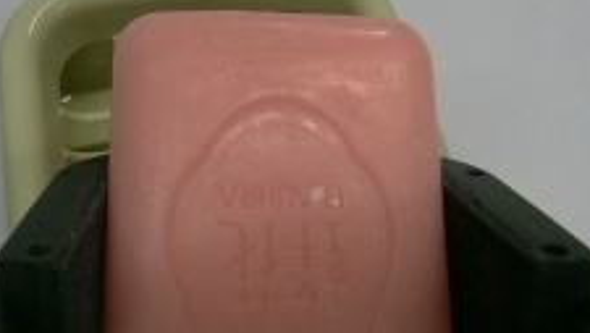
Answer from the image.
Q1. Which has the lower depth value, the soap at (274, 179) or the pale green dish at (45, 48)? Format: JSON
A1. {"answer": "soap"}

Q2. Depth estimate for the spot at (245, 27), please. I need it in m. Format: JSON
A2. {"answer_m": 0.086}

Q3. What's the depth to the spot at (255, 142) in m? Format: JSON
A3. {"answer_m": 0.081}

